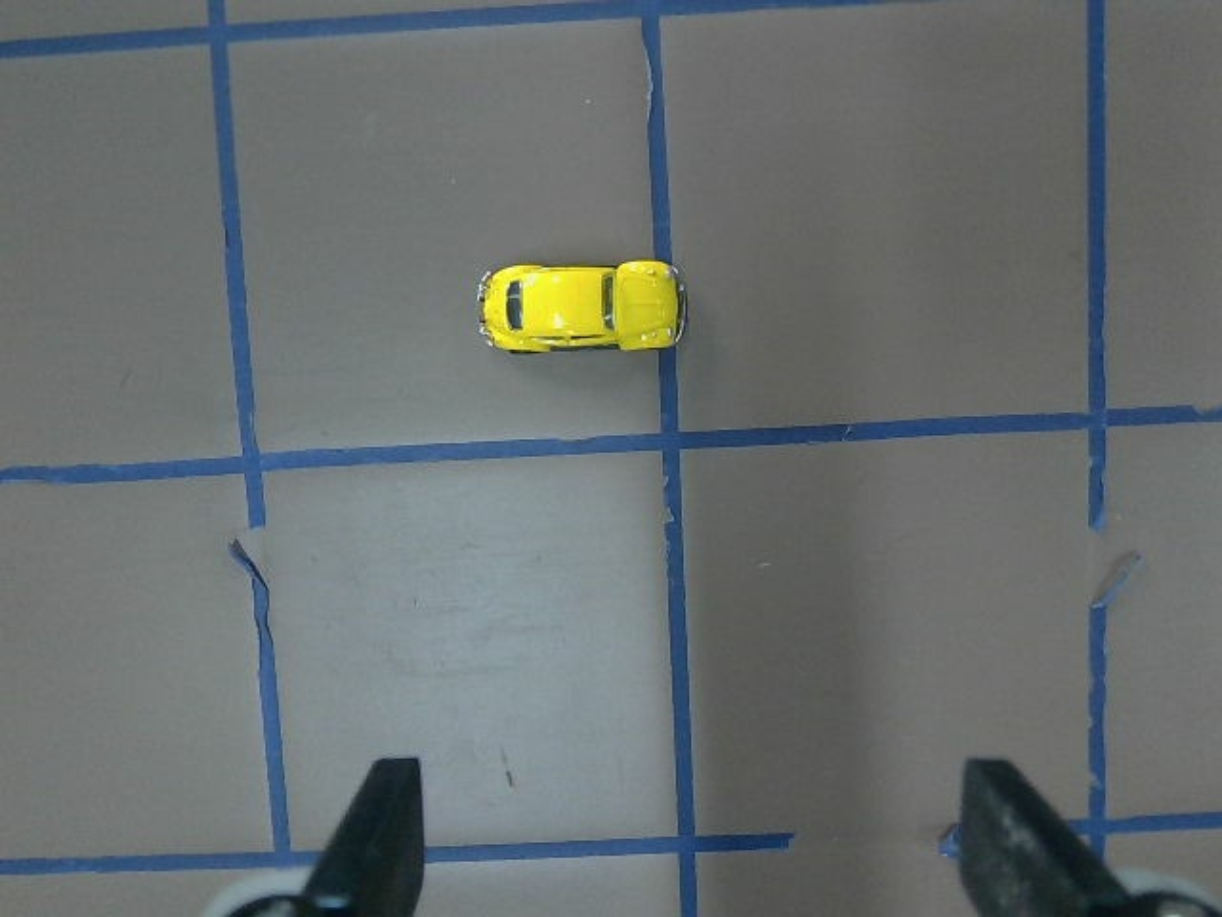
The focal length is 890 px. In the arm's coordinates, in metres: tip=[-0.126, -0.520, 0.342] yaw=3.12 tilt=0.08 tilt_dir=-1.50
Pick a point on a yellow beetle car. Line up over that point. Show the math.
Yellow beetle car: at (631, 306)
Going straight down, the gripper lands at: (648, 539)
Error right in the image ≈ -0.008 m
Error up in the image ≈ 0.129 m
Image right, in the arm's axes = (cos(yaw), sin(yaw)) = (cos(3.12), sin(3.12)) = (-1.000, 0.022)
Image up, in the arm's axes = (-sin(yaw), cos(yaw)) = (-0.022, -1.000)
Move = error right × image right + error up × image up = -0.008 × (-1.000, 0.022) + 0.129 × (-0.022, -1.000) = (0.005, -0.129) m
Goal = tip + move = (-0.126, -0.520) + (0.005, -0.129) = (-0.121, -0.649) m
Distance to move = √(0.005² + (-0.129)²) = 0.129 m
Lined up before the move (within 0.02 m)? 0.129 ≥ 0.02, so no
